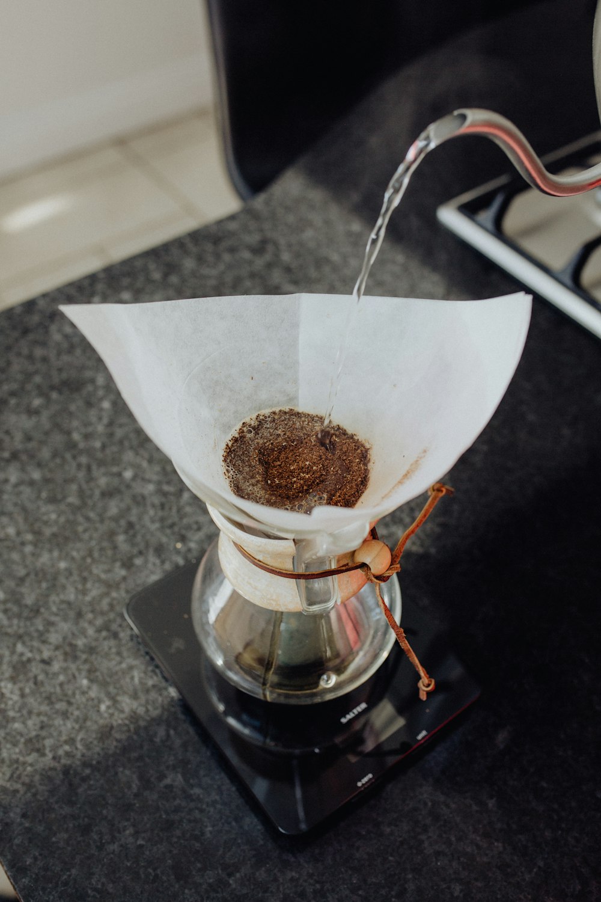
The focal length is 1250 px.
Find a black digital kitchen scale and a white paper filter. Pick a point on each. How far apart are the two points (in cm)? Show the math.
Black digital kitchen scale: pixel (314, 733), depth ~ 74.5 cm
White paper filter: pixel (292, 364), depth ~ 71.1 cm
Offset in the image plane ~ 21.8 cm
Depth offset = 74.5 - 71.1 = 3.4 cm
Straight-line distance = sqrt(offset in the image plane**2 + depth offset**2) = sqrt(21.8**2 + 3.4**2) = 22.1 cm
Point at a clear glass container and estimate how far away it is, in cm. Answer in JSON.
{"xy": [291, 640], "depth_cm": 72.3}
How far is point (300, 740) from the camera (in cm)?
74.2
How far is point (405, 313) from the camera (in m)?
0.69
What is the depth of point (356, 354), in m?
0.70
